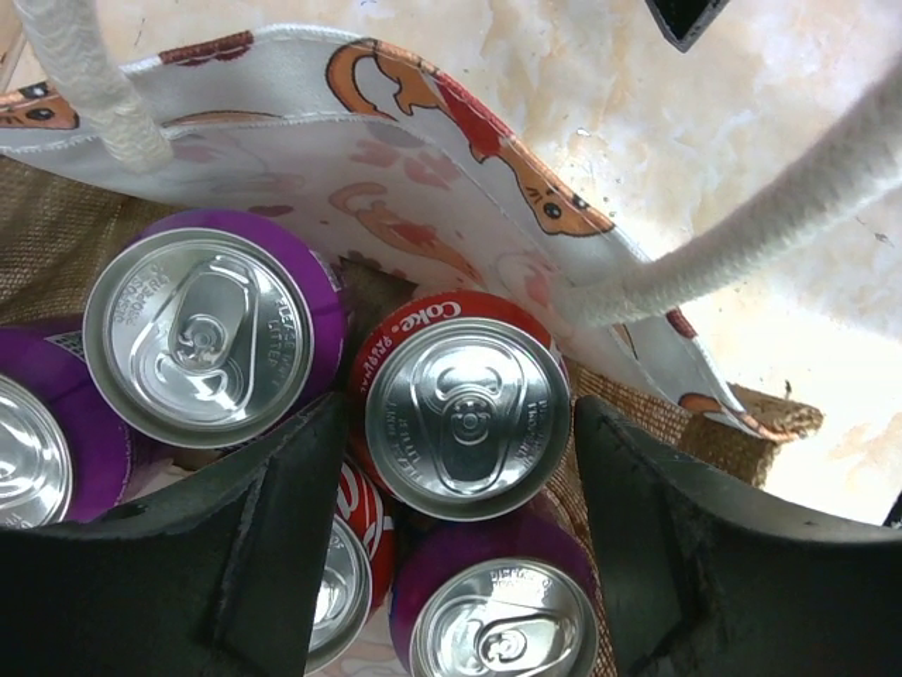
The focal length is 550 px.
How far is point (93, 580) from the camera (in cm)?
5.0
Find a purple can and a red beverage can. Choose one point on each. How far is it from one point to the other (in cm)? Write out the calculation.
Purple can: at (217, 323), depth ≈ 13.4 cm
Red beverage can: at (461, 388), depth ≈ 14.2 cm
Gap in the image plane ≈ 6.2 cm
Depth gap = 14.2 − 13.4 = 0.8 cm
Total distance = √(gap in the image plane² + depth gap²) = √(6.2² + 0.8²) = 6.3 cm
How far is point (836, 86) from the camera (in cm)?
25.9
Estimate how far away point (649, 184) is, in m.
0.255
